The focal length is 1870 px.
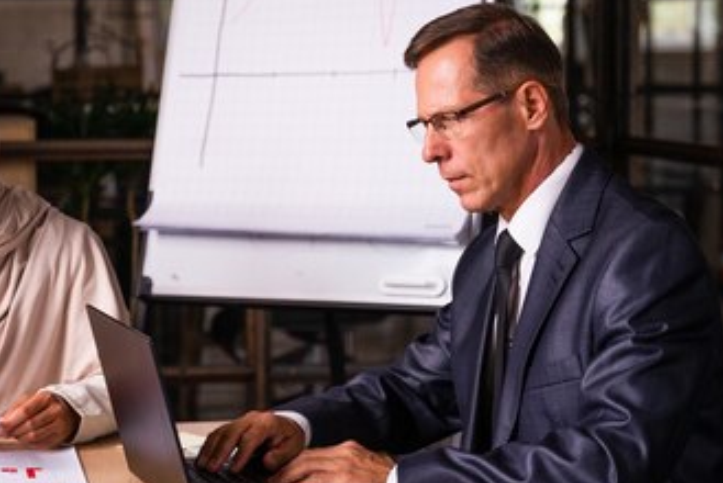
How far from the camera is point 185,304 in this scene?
141 inches

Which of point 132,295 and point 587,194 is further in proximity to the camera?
point 132,295

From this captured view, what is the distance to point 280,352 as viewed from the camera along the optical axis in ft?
14.3

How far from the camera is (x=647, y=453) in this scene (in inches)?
83.1

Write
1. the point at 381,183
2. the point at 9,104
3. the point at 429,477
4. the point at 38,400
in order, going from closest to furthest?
1. the point at 429,477
2. the point at 38,400
3. the point at 381,183
4. the point at 9,104

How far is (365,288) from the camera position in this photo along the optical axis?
11.3 feet

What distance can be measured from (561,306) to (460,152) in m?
0.23

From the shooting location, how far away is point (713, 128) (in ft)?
12.4

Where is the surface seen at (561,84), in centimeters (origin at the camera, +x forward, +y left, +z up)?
(236, -25, 20)

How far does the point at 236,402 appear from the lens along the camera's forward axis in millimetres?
4338

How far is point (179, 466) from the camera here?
2060 millimetres

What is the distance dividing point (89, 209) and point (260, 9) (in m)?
0.84

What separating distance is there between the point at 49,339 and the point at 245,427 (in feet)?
2.36

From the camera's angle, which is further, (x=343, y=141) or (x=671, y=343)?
(x=343, y=141)

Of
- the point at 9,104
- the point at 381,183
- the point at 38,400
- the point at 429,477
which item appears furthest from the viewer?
the point at 9,104

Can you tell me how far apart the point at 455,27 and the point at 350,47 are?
1.21 meters

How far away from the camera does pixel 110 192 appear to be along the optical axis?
4249 mm

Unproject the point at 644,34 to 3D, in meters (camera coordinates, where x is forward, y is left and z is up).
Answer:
(4.25, -0.64, 0.47)

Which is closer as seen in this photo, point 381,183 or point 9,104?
point 381,183

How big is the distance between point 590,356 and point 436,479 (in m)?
0.27

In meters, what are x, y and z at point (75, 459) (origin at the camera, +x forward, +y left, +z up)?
(2.45, 0.38, -0.29)

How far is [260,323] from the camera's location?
4.32 metres

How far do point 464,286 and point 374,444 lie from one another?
0.25 m
